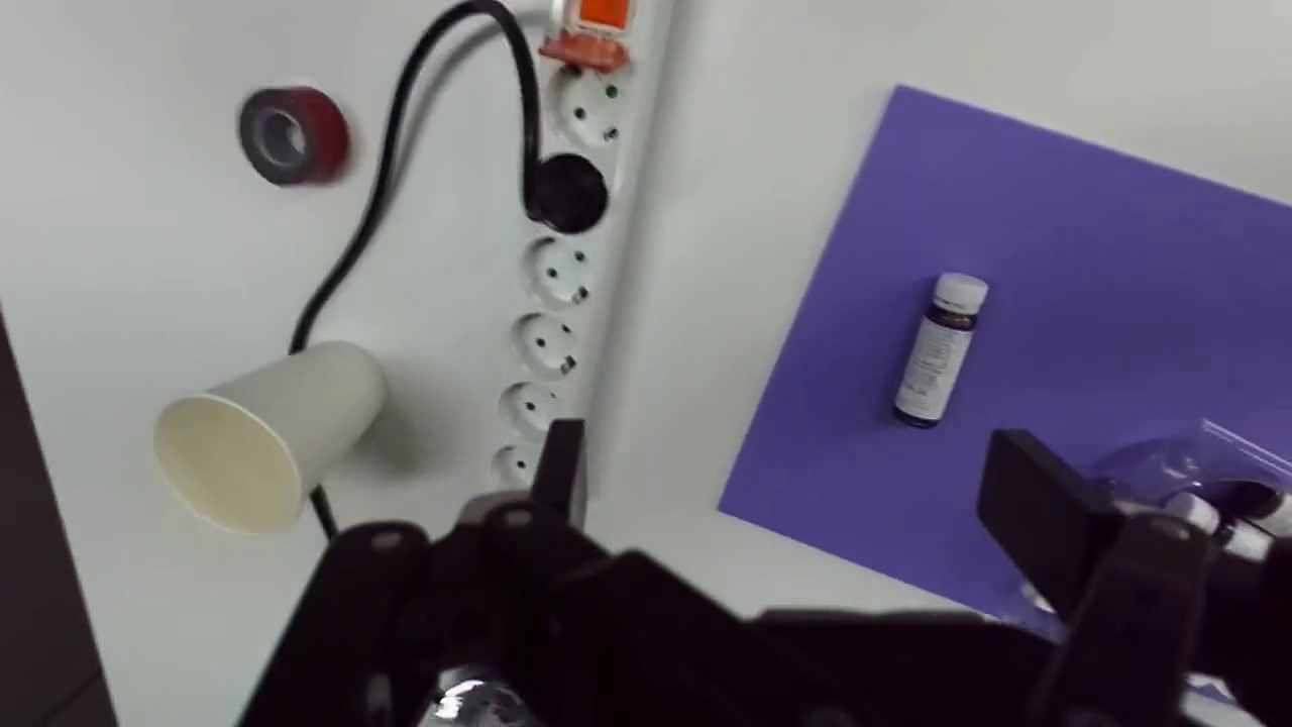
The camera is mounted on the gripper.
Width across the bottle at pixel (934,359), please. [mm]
25
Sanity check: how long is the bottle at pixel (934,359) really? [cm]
7.9
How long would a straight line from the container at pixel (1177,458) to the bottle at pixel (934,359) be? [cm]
14.1
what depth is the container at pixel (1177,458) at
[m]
0.380
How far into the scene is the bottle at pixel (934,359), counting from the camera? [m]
0.363
